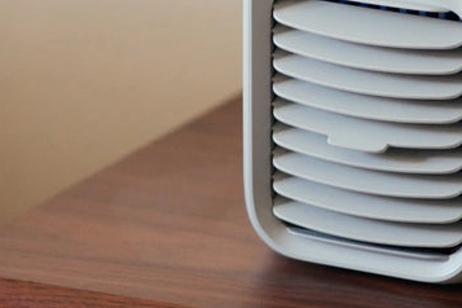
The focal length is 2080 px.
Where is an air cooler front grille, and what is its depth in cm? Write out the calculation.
Position in the image: (370, 123)
Endpoints: (342, 1), (401, 253)
Size in the image = sqrt((401 - 342)**2 + (253 - 1)**2) = 259 px
Actual size ~ 12.2 cm
Depth = focal length * actual size / size in the image = 2080 * 12.2 / 259 = 98.0 cm
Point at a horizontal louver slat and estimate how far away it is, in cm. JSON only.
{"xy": [368, 177], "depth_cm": 99.3}
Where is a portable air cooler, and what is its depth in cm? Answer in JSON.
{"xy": [438, 64], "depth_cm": 96.3}
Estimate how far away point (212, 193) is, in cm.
111.3
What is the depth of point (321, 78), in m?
0.988
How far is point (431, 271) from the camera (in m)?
0.988
